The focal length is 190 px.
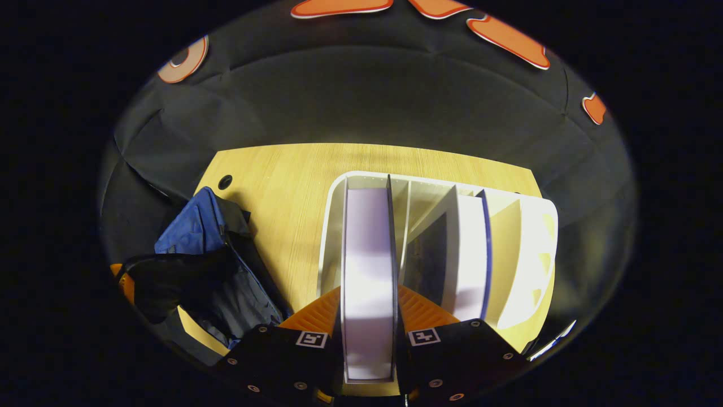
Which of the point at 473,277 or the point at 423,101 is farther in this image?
the point at 423,101

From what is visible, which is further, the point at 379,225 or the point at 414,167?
the point at 414,167

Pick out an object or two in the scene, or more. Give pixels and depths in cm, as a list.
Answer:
- pale wooden desk (294, 187): 41.1 cm

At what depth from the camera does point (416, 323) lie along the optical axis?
0.081 metres

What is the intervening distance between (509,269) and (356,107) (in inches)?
17.02

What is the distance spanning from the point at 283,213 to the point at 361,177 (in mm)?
262

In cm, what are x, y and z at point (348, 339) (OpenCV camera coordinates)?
(-0.9, 9.4, 8.6)

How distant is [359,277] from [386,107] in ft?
1.171

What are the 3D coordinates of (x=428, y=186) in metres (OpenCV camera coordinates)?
(0.072, -0.027, 0.186)

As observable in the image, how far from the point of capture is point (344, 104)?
0.324 m

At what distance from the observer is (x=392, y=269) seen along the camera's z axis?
115mm

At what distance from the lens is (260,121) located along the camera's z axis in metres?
0.365

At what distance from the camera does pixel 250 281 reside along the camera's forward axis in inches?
10.52

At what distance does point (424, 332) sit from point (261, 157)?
1.869 feet

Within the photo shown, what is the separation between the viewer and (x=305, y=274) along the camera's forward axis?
1.057 feet

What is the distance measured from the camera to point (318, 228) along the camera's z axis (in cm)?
36.5

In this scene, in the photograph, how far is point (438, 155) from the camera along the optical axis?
0.432 metres
